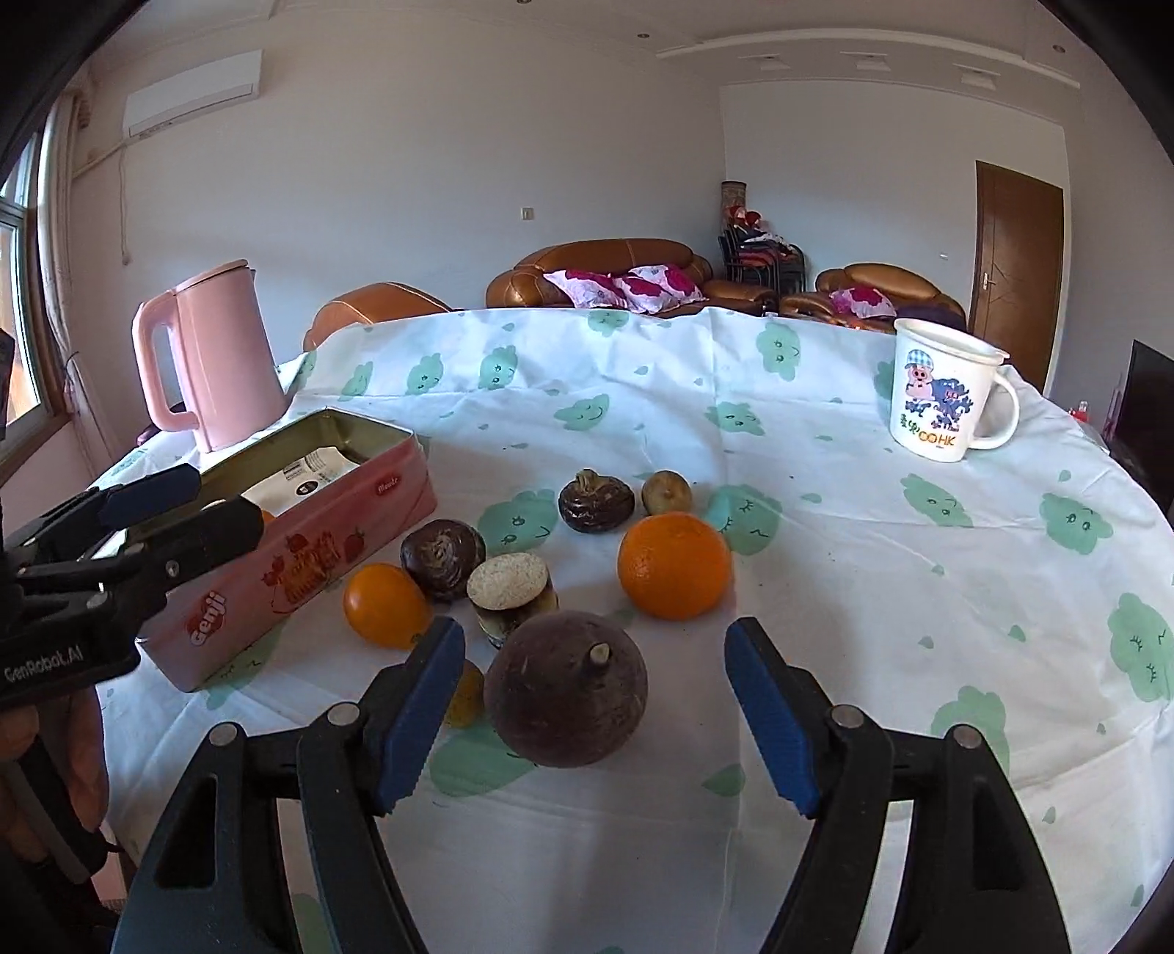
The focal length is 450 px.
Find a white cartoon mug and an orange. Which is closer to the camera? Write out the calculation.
White cartoon mug: at (943, 372), depth: about 24.3 cm
Orange: at (674, 568), depth: about 17.1 cm
Compare the depths: 17.1 < 24.3
Answer: orange
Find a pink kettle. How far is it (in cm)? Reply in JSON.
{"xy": [230, 385], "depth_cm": 38.7}
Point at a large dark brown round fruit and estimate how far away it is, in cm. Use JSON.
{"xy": [569, 677], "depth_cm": 11.3}
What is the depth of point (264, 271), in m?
1.646
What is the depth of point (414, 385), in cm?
46.3
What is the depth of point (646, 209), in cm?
320.8
